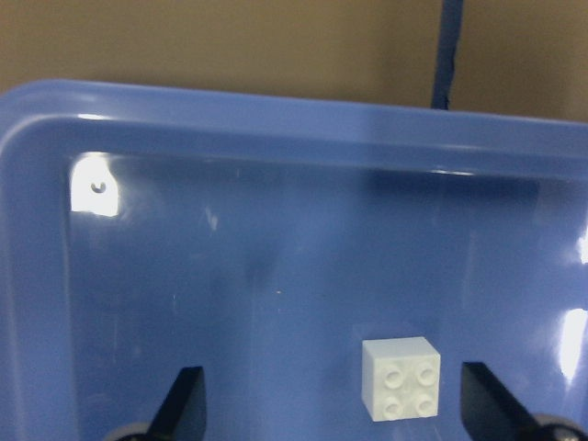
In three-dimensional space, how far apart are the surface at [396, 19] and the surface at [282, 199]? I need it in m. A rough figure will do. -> Looks like 0.09 meters.
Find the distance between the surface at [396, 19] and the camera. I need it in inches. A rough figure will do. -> 7 inches or so.
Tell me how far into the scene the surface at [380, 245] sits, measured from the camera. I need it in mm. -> Its depth is about 205 millimeters.
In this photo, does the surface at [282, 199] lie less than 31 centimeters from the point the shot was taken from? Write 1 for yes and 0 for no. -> 1
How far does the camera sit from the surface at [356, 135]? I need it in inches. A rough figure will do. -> The camera is 6 inches from the surface at [356, 135].
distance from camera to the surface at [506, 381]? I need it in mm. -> Close to 230 millimeters.
